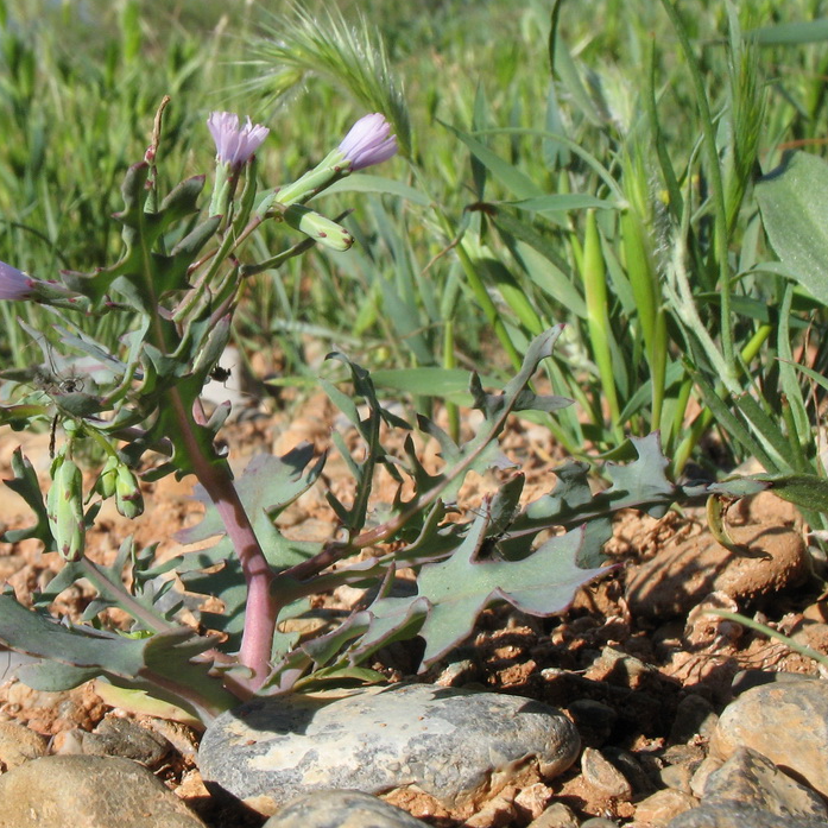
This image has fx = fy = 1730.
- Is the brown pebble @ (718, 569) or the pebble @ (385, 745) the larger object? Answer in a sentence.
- Of the pebble @ (385, 745) and the brown pebble @ (718, 569), the bigger one in real life is the pebble.
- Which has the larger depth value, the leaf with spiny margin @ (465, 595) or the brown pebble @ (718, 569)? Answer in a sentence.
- In terms of distance to the camera, between the leaf with spiny margin @ (465, 595) and the brown pebble @ (718, 569) the larger belongs to the brown pebble.
